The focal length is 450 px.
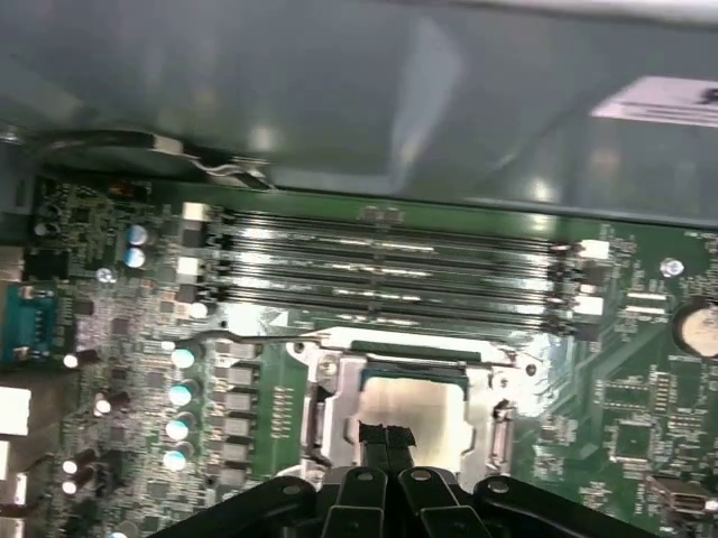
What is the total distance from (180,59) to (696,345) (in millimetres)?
203

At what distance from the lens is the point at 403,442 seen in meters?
0.142

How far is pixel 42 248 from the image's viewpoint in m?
0.174

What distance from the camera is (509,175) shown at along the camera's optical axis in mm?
131

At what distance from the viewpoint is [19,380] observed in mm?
162

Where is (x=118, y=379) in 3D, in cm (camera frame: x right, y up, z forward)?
(-10.0, -4.3, 18.4)

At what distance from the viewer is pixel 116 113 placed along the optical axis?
117 millimetres

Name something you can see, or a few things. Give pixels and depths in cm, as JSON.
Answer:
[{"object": "green motherboard", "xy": [628, 404], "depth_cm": 18.2}, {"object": "small square silver-topped cpu", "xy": [424, 406], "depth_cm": 17.5}]

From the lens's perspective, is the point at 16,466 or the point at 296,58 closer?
the point at 296,58

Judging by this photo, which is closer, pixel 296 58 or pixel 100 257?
pixel 296 58

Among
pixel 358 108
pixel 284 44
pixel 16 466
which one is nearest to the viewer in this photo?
pixel 284 44

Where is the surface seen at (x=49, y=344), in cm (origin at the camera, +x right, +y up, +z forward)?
(-12.8, -2.9, 18.4)

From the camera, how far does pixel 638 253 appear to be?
0.180 m

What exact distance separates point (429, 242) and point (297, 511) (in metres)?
0.112

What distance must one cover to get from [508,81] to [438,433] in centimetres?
14.1

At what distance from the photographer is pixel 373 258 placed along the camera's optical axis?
18.0 cm

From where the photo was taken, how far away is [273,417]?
0.184 m

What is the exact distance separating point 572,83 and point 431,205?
0.364 feet
